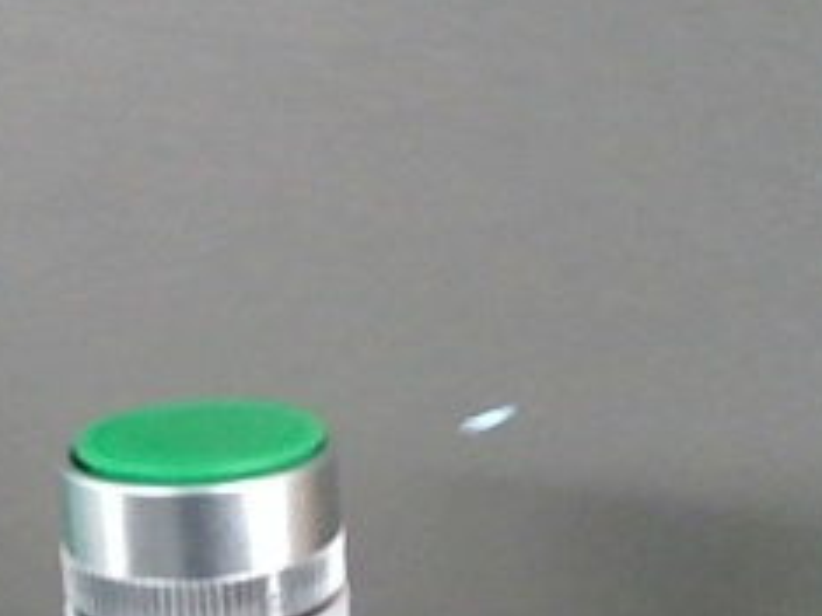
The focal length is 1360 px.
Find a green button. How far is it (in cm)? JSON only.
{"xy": [222, 439], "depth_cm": 13.7}
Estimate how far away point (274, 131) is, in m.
0.259
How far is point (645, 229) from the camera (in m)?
0.255
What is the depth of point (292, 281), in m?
0.265
